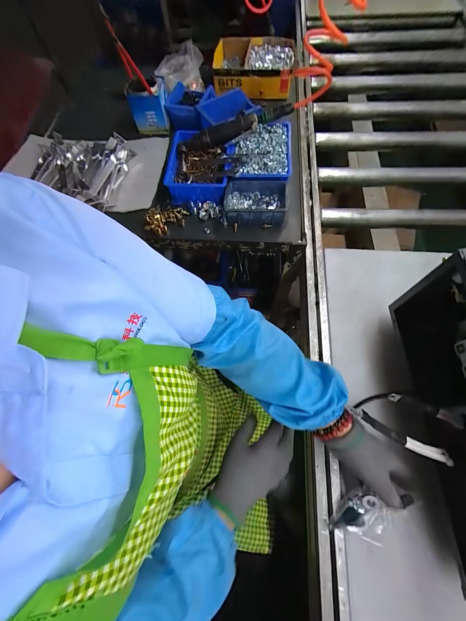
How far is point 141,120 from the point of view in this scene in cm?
73.2

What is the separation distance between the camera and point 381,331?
0.54 m

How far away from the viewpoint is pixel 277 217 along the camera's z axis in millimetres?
585

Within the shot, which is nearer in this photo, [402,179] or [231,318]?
[231,318]

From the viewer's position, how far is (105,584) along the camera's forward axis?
0.20 meters

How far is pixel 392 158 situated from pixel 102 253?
974 mm

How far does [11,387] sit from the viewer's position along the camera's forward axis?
14.6 centimetres

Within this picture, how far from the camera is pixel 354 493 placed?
1.288 feet

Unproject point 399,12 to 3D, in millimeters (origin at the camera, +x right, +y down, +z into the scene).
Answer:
(672, -1205, 1028)

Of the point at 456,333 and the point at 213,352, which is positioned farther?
the point at 456,333

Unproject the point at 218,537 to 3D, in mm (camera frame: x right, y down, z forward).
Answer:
(-18, 278, 312)

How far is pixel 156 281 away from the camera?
9.96 inches

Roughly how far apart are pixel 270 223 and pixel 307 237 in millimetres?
92

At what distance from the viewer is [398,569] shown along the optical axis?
1.244 ft

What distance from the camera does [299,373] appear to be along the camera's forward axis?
34.5cm

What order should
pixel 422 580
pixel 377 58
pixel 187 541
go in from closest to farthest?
pixel 187 541
pixel 422 580
pixel 377 58

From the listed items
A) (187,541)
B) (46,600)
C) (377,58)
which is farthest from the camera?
(377,58)

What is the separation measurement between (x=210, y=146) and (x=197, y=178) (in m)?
0.10

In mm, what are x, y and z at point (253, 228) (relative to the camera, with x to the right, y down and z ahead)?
(50, -198, 612)

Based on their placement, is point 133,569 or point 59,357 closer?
point 59,357

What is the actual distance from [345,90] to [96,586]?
1.29 metres

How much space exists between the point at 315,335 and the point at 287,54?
87.9 centimetres

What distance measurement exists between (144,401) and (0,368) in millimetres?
96
